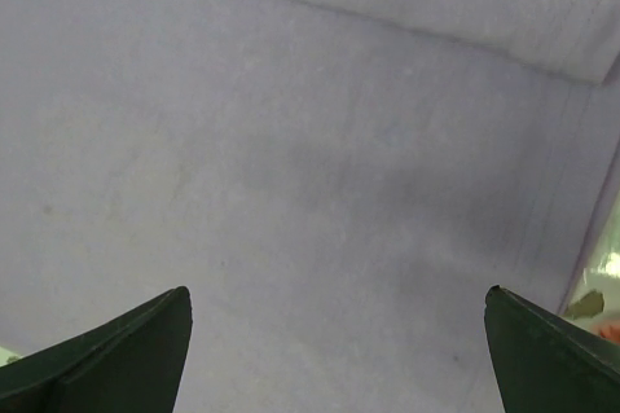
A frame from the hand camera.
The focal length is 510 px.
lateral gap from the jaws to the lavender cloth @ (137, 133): Left by 9.5 cm.
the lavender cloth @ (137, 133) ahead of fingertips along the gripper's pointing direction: 11.0 cm.
